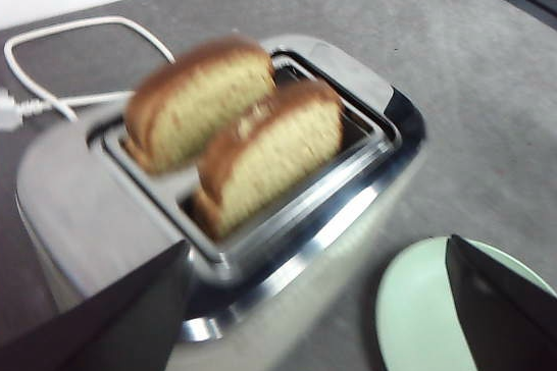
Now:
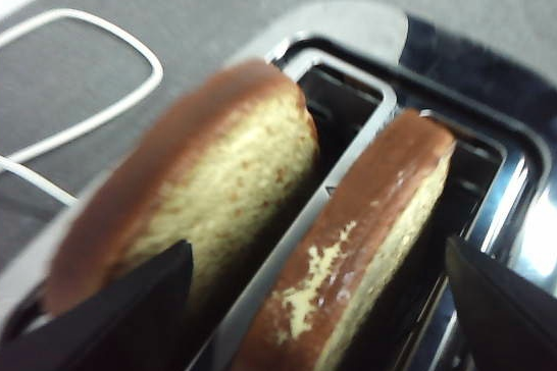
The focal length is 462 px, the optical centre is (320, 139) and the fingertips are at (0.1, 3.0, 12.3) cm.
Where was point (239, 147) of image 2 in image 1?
[233, 74]
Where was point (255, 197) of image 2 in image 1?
[232, 112]
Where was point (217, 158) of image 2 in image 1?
[223, 73]
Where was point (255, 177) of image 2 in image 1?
[236, 99]
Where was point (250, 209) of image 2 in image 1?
[228, 117]
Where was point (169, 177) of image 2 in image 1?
[201, 64]
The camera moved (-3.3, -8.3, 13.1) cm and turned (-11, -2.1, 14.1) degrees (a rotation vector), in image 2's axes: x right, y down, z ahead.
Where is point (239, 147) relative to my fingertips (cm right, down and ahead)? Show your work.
In image 1: (233, 74)
Lens distortion: small
Without the rotation = (233, 74) rotated by (11, 2.1, -14.1) degrees = (222, 4)
Parallax in y = 4 - 147 = -143 px
Pixels from centre = 4 - 139 = -135 px
Depth = (focal length * move down - pixels from centre * move ahead) / parallax = (462 * (-8.3) - (-135) * 13.1) / (-143) = (-3834.6 - (-1768.5)) / (-143) = -2066.1 / (-143) = 14.4 cm
Right of the camera = (x - centre x) * depth / focal length = (239 - 320) * 14.4 / 462 = -2.5 cm
Down from the camera = (y - centre y) * depth / focal length = (147 - 139) * 14.4 / 462 = 0.2 cm
From the fingertips = (right, down, depth) - fingertips = (-2.5, 0.2, 14.4) - (0.1, 3.0, 12.3) = (-2.6, -2.8, 2.1) cm
Would closing now pinch that exact spot? no
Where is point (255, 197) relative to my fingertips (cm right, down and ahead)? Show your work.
In image 1: (232, 112)
Lens distortion: small
Without the rotation = (232, 112) rotated by (11, 2.1, -14.1) degrees = (232, 43)
Parallax in y = 43 - 197 = -154 px
Pixels from centre = 43 - 139 = -96 px
Depth = (focal length * move down - pixels from centre * move ahead) / parallax = (462 * (-8.3) - (-96) * 13.1) / (-154) = (-3834.6 - (-1257.6)) / (-154) = -2577 / (-154) = 16.7 cm
Right of the camera = (x - centre x) * depth / focal length = (255 - 320) * 16.7 / 462 = -2.3 cm
Down from the camera = (y - centre y) * depth / focal length = (197 - 139) * 16.7 / 462 = 2.1 cm
From the fingertips = (right, down, depth) - fingertips = (-2.3, 2.1, 16.7) - (0.1, 3.0, 12.3) = (-2.4, -0.9, 4.4) cm
Would closing now pinch that exact spot? no
